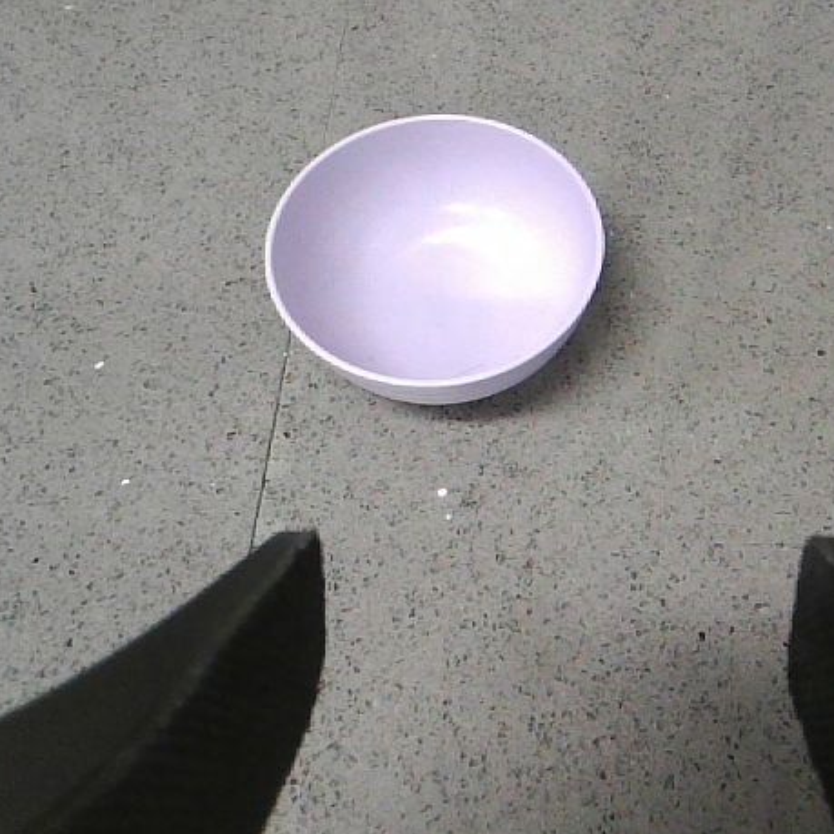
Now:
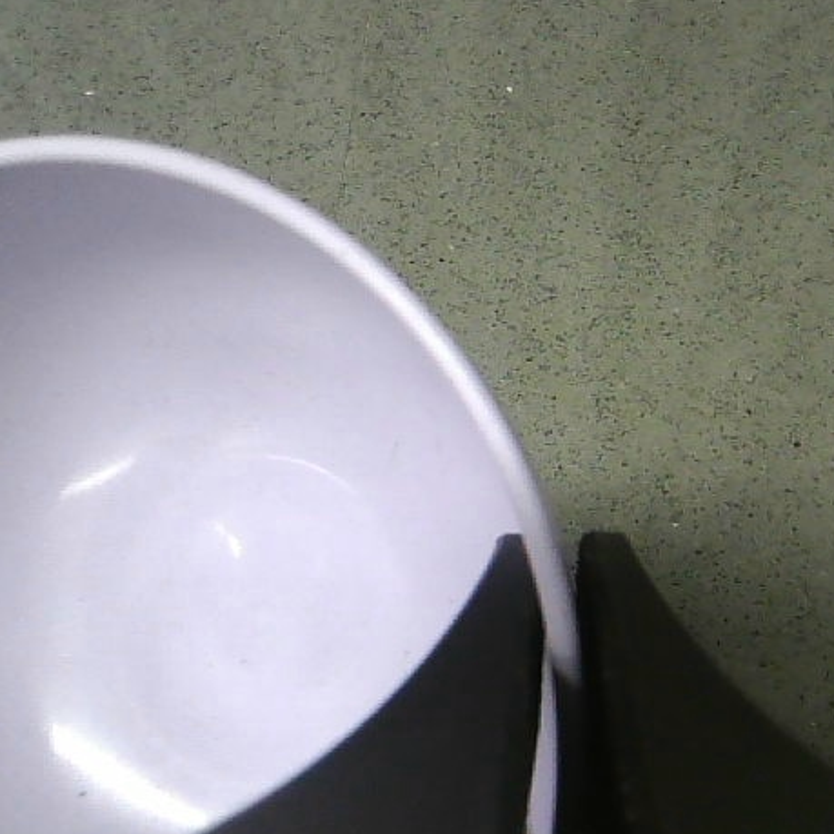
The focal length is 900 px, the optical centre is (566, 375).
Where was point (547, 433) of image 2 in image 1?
hidden
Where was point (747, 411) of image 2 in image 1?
[767, 320]
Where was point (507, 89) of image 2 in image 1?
[508, 4]
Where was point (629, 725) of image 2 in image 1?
on the gripper
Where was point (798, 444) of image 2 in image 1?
[822, 352]
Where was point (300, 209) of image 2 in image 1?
moved
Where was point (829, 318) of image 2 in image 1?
out of view
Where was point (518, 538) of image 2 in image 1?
on the gripper
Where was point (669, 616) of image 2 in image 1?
on the gripper
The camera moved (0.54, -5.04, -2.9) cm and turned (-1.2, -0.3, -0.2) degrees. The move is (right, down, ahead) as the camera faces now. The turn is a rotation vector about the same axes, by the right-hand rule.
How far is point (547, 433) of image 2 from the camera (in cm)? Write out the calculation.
Same point in image 1: hidden, so can't triangulate
Depth by eye ≈ 42.7 cm
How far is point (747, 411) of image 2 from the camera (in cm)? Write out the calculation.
Same point in image 1: (767, 320)
Lens distortion: small
Corrected for the turn = (767, 320) rotated by (1.2, 0.3, 0.2) degrees = (772, 302)
Shift in y = 302 - 411 = -109 px
Pixels from centre = 302 - 375 = -73 px
Depth = (focal length * move down - pixels from centre * move ahead) / shift = (900 * (-5.04) - (-73) * (-2.9)) / (-109) = (-4536 - 211.7) / (-109) = -4747.7 / (-109) = 43.6 cm
